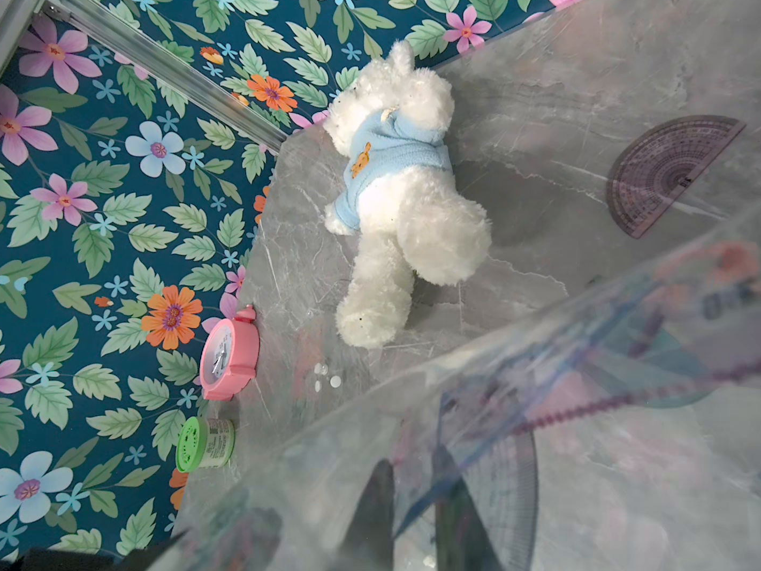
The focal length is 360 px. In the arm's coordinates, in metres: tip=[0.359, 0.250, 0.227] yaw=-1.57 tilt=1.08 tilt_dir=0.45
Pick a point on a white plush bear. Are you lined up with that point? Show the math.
White plush bear: at (425, 229)
Going straight down, the gripper lands at: (607, 468)
Offset right in the image ~ -0.059 m
Offset up in the image ~ 0.141 m
Image right, in the arm's axes = (cos(yaw), sin(yaw)) = (cos(-1.57), sin(-1.57)) = (0.001, -1.000)
Image up, in the arm's axes = (-sin(yaw), cos(yaw)) = (1.000, 0.001)
Move = offset right * image right + offset up * image up = -0.059 * (0.001, -1.000) + 0.141 * (1.000, 0.001) = (0.141, 0.059) m
Target = tip + move = (0.359, 0.250) + (0.141, 0.059) = (0.500, 0.309) m
Length of the move = sqrt(0.141**2 + 0.059**2) = 0.153 m
Lined up (within 0.02 m)? 0.153 >= 0.02, so no
